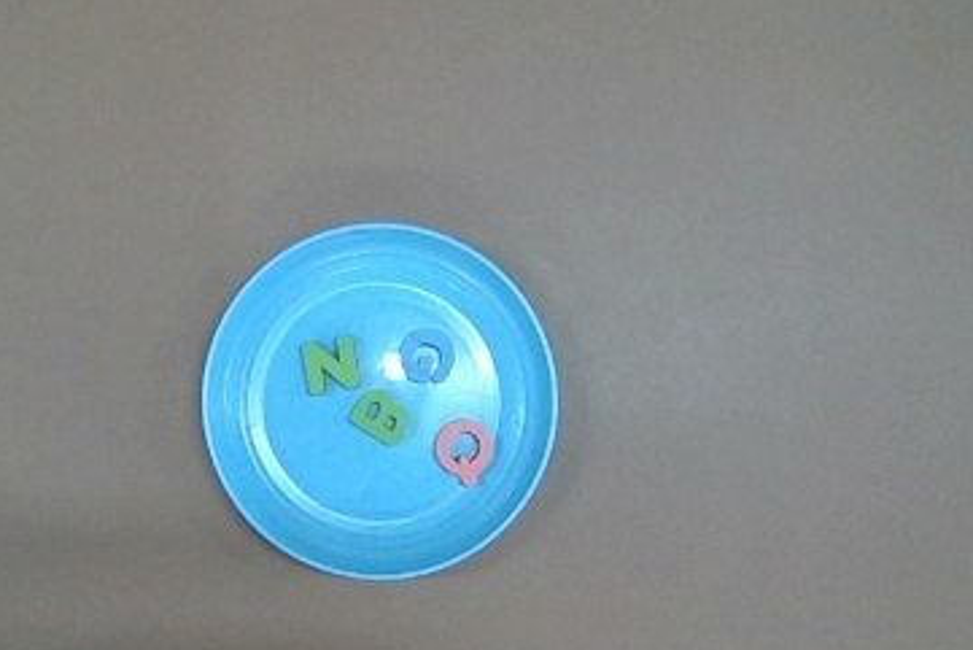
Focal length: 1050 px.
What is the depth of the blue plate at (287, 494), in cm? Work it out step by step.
Real span ≈ 19.9 cm
Edges: (203, 401), (559, 401)
Apparent span = 559 − 203 = 356 px
Depth = focal length × real span ÷ apparent span = 1050 × 19.9 ÷ 356 = 58.7 cm
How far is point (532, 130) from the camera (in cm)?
59.8
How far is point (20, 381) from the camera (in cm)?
60.6
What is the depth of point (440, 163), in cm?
59.9
